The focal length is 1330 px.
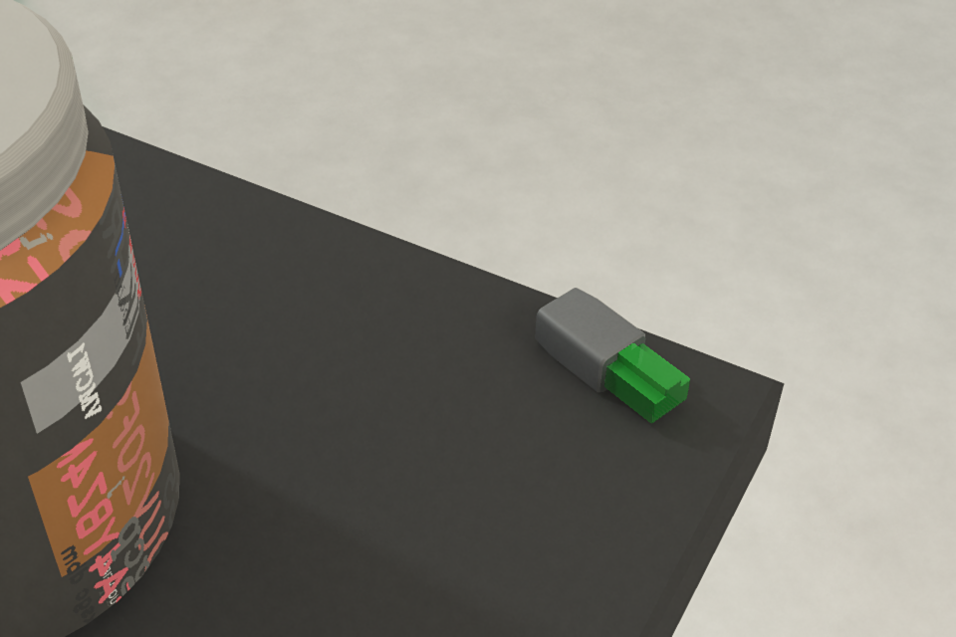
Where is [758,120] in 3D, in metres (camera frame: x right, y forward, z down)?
(0.373, 1.766, -0.263)

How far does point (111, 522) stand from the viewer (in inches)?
9.46

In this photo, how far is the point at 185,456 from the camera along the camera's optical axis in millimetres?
287

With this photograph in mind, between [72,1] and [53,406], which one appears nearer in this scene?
[53,406]

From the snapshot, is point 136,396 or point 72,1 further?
point 72,1

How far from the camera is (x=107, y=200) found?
0.213 metres

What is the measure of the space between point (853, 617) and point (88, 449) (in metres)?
1.092

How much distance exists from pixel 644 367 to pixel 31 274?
0.142 m

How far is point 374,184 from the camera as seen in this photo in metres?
1.650

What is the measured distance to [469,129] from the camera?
173.7 cm

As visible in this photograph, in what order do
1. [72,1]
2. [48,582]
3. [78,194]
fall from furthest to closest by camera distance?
1. [72,1]
2. [48,582]
3. [78,194]

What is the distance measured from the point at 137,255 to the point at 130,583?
10.5 centimetres

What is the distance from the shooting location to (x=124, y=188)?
35.3 cm

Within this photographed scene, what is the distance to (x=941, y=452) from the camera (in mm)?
1353

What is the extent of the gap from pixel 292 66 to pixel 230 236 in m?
1.544

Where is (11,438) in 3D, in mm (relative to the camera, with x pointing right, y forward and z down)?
(-74, 210, 19)

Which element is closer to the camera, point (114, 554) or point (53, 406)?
point (53, 406)

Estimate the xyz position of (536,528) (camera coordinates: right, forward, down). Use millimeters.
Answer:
(12, 275, 43)

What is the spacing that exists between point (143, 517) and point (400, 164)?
1448 mm

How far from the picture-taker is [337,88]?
1.800m

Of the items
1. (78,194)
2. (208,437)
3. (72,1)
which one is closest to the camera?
(78,194)

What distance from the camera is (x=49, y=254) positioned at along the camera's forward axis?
0.659 feet

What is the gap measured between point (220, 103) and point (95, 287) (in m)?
1.607
